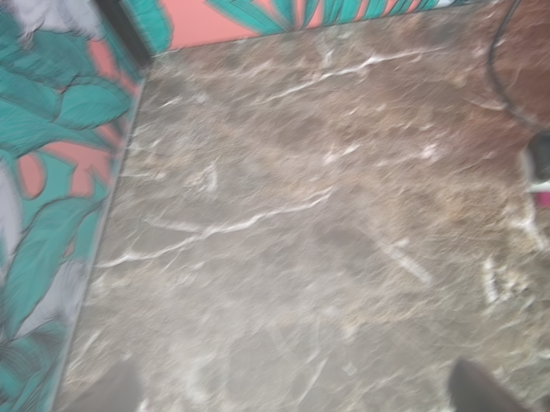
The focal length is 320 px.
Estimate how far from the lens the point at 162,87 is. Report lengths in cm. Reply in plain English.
The point at 162,87 sits about 50.6 centimeters away.

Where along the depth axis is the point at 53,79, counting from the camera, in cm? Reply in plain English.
The depth is 40.9 centimeters.

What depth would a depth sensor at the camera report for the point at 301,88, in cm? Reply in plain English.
Roughly 44.8 centimeters from the viewpoint.

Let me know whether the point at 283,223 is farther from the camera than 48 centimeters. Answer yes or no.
No

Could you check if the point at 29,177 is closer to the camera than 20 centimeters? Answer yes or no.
No

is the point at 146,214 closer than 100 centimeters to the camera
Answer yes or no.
Yes

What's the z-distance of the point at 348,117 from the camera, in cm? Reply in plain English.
The camera is 40.8 centimeters from the point at 348,117.

